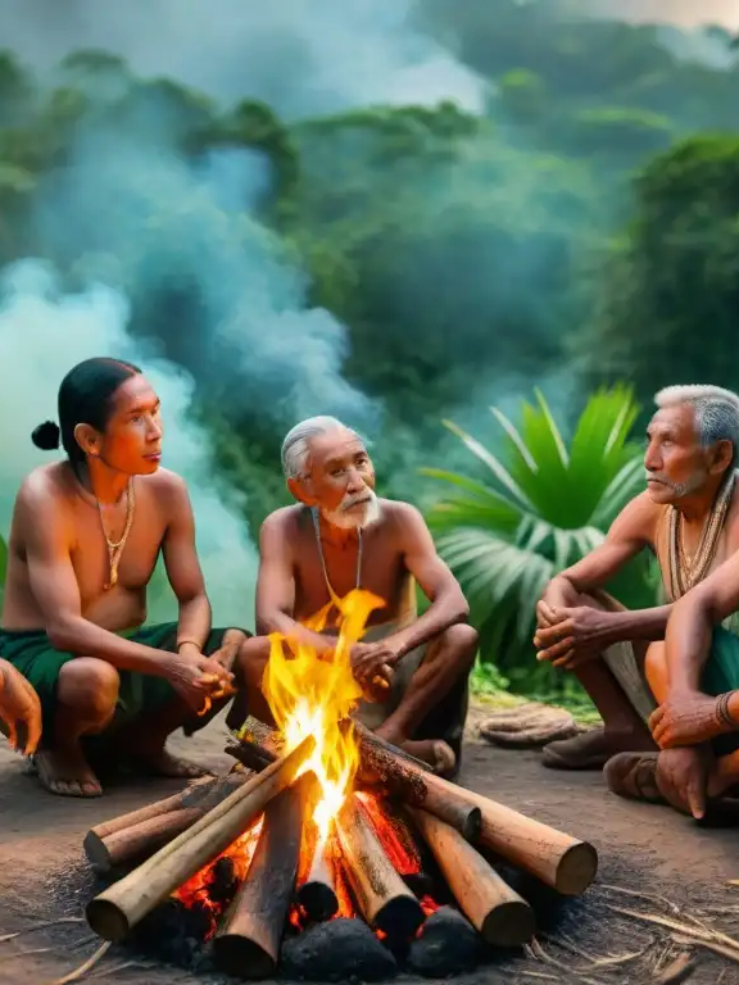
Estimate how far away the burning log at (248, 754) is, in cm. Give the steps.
Opposite edges: (228, 740), (268, 765)
Real size ≈ 13.4 cm
Apparent size = √((268 − 228)² + (765 − 740)²) = 47 px
Focal length ≈ 1260 px
Distance = focal length × real size / apparent size = 1260 × 13.4 / 47 = 359.2 cm
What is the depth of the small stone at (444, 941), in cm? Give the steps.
Opposite edges: (409, 946), (483, 946)
Real size ≈ 17.7 cm
Apparent size = 483 − 409 = 74 px
Distance = focal length × real size / apparent size = 1260 × 17.7 / 74 = 301.4 cm
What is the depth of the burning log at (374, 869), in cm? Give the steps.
Opposite edges: (338, 815), (410, 938)
Real size ≈ 35.0 cm
Apparent size = √((410 − 338)² + (938 − 815)²) = 143 px
Distance = focal length × real size / apparent size = 1260 × 35.0 / 143 = 308.4 cm
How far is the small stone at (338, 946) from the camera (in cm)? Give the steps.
Opposite edges: (279, 962), (396, 962)
Real size ≈ 27.2 cm
Apparent size = 396 − 279 = 117 px
Distance = focal length × real size / apparent size = 1260 × 27.2 / 117 = 292.9 cm
